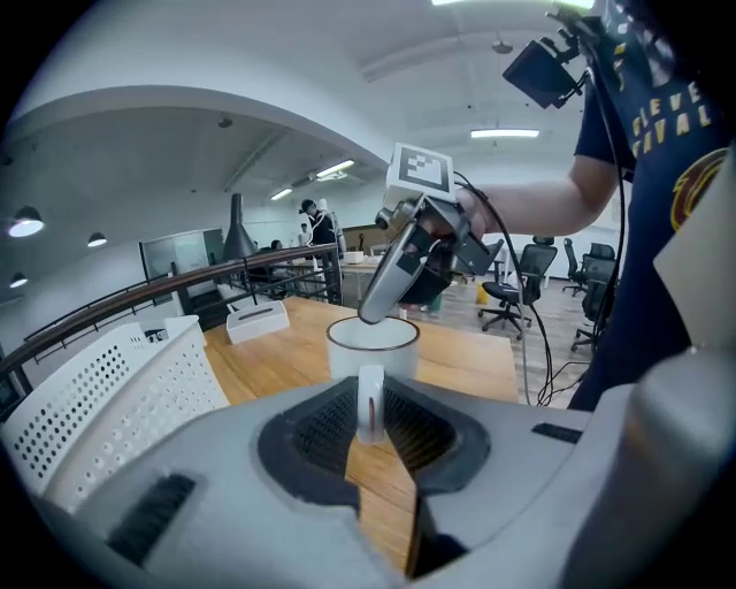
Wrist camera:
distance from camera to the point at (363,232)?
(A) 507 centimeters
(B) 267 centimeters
(A) 507 centimeters

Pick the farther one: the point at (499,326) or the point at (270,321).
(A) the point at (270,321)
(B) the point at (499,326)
(B) the point at (499,326)

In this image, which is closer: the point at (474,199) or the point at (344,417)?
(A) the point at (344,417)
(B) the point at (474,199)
(A) the point at (344,417)

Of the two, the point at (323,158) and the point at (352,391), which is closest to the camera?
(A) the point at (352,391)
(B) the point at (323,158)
(A) the point at (352,391)

